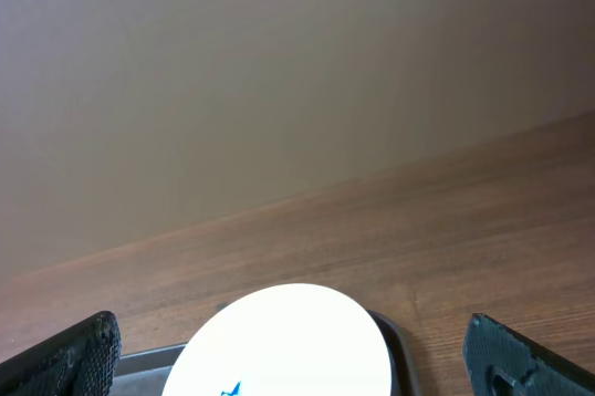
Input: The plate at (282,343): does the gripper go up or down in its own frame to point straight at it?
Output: It's down in the gripper's frame.
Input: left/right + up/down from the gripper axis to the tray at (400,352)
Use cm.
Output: The gripper should go 8.7 centimetres to the right and 16.2 centimetres down.
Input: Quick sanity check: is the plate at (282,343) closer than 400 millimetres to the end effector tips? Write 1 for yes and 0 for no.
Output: 1
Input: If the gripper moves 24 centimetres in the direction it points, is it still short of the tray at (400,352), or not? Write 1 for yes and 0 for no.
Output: 0
